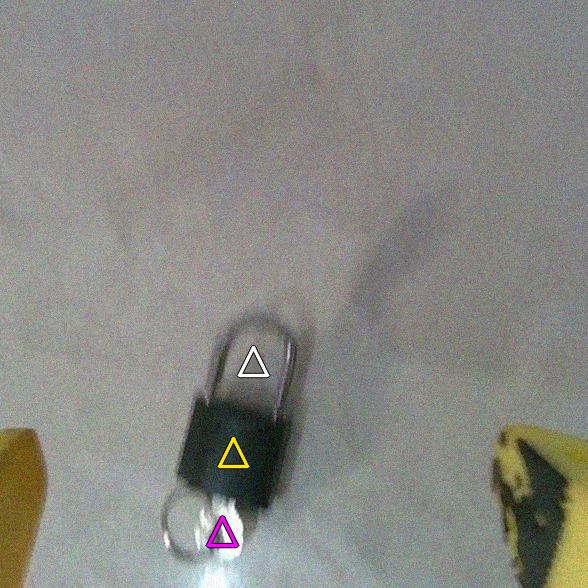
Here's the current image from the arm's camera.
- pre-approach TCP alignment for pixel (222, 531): 1.3 centimetres left / 9.1 centimetres down
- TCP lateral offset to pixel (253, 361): 0.3 centimetres left
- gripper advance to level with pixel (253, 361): 8.4 centimetres
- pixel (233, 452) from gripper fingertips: 8.5 centimetres
